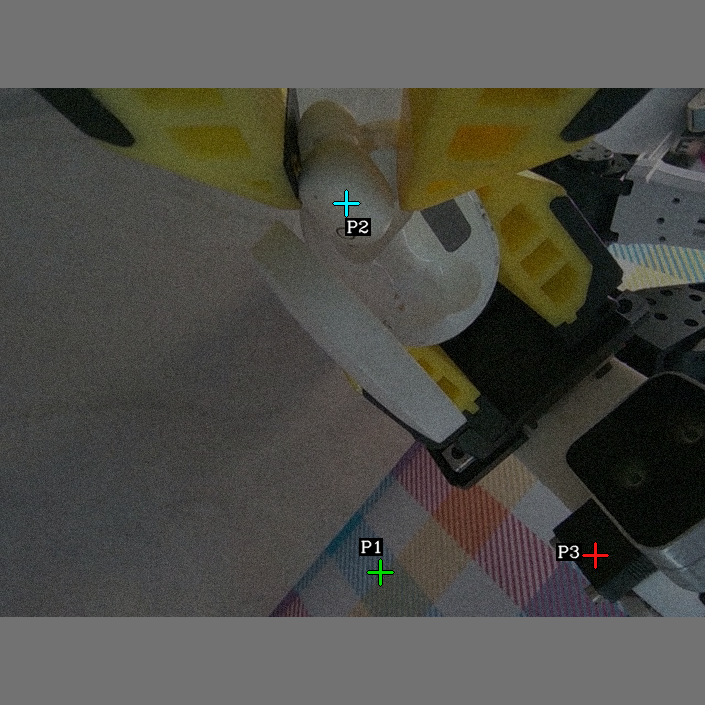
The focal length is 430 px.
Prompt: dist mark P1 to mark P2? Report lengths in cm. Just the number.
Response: 71.9

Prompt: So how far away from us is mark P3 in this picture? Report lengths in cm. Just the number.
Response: 12.2

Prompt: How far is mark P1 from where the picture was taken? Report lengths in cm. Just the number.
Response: 68.8

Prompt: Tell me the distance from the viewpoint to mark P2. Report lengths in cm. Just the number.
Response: 7.9

